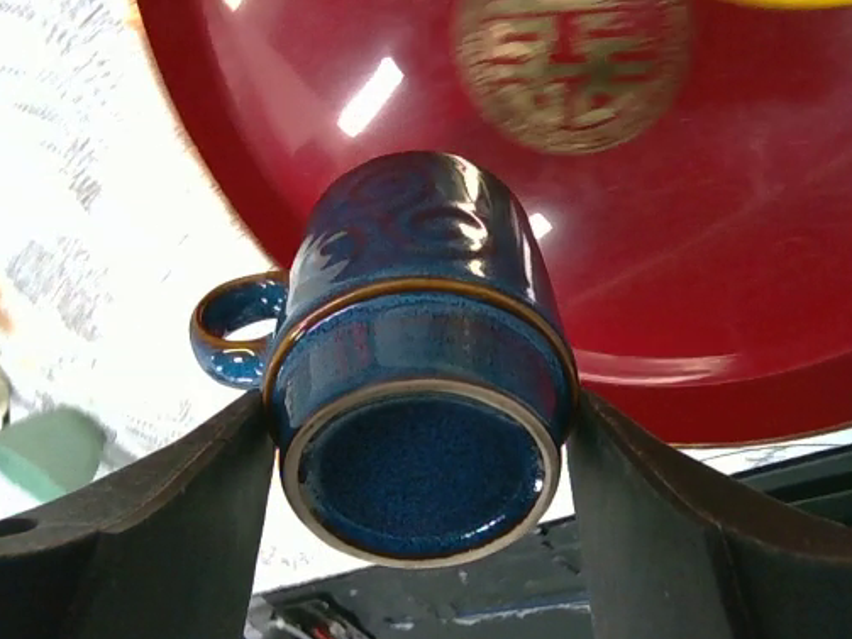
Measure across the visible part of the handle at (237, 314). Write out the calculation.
True size ≈ 2.7 cm
Endpoints: (217, 378), (250, 277)
Size in pixels = √((250 − 217)² + (378 − 277)²) = 106 px
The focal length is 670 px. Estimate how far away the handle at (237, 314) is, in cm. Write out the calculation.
Depth = focal length × true size ÷ size in pixels = 670 × 2.7 ÷ 106 = 17.1 cm
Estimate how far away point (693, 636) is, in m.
0.07
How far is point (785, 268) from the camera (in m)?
0.21
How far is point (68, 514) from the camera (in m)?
0.08
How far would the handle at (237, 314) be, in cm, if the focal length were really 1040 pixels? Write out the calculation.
Depth = focal length × true size ÷ size in pixels = 1040 × 2.7 ÷ 106 = 26.5 cm
